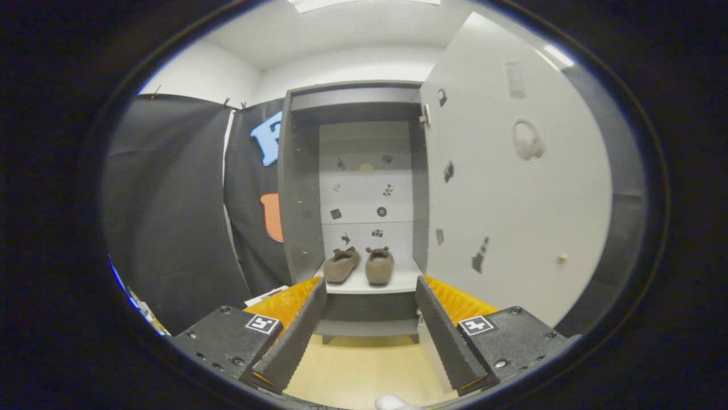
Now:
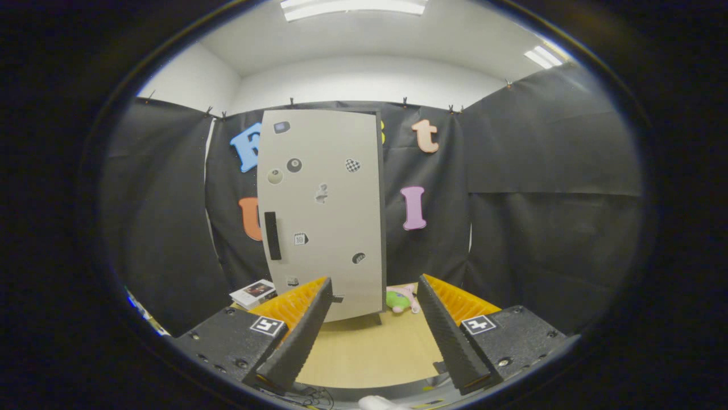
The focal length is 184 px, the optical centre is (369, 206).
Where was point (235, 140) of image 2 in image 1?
[256, 131]
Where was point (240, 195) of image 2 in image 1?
[262, 191]
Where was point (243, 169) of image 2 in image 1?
[265, 163]
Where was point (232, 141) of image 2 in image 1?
[253, 132]
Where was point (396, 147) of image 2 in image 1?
hidden
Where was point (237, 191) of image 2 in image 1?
[259, 186]
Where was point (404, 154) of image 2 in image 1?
hidden
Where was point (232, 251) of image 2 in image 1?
[253, 254]
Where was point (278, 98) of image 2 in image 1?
[303, 86]
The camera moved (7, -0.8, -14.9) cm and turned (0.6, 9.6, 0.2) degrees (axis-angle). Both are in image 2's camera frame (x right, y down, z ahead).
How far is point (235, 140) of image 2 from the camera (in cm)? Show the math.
In image 1: (256, 131)
Lens distortion: too large to triangulate
Depth ≈ 86.7 cm
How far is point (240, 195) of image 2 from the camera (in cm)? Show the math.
In image 1: (262, 191)
Lens distortion: too large to triangulate
Depth ≈ 89.8 cm
